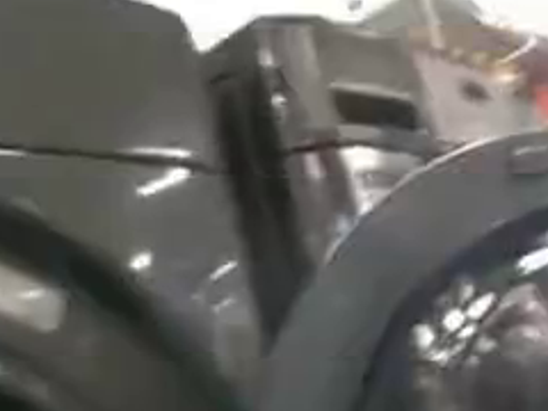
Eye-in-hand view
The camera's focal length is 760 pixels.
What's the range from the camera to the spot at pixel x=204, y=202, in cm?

about 57.2cm

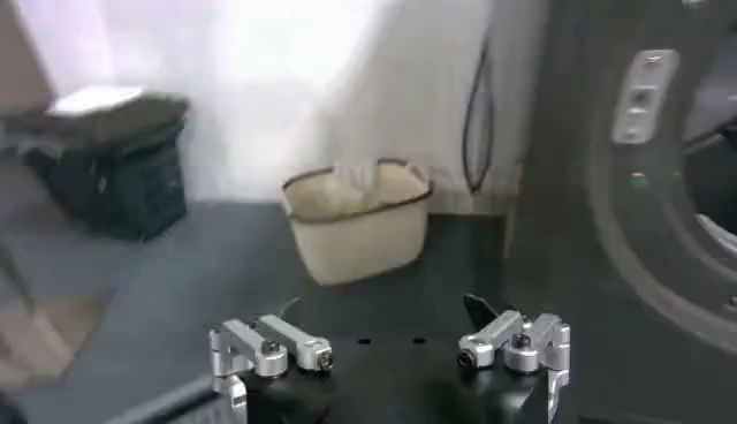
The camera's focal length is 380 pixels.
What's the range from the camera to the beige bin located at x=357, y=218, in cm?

about 99.6cm

